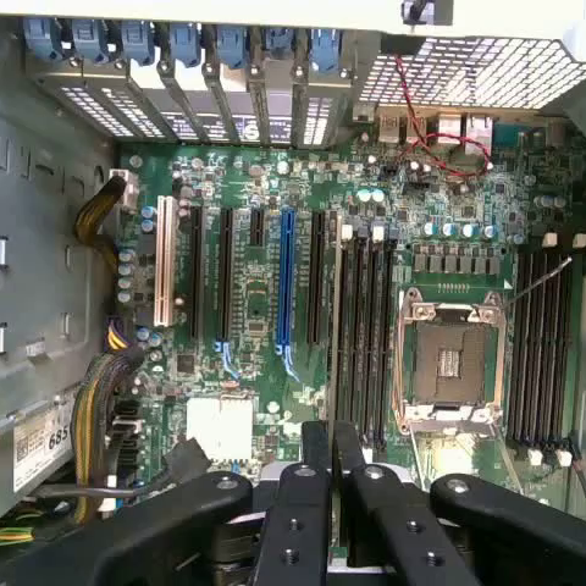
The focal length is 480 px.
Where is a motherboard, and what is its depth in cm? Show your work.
Position in the image: (302, 286)
Opposite edges: (117, 288), (578, 317)
Size in the image = √((578 - 117)² + (317 - 288)²) = 462 px
Actual size ≈ 31.9 cm
Depth = focal length × actual size / size in the image = 480 × 31.9 / 462 = 33.1 cm
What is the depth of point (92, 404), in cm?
24.8
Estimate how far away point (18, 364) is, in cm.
22.6
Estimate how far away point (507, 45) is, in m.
0.211
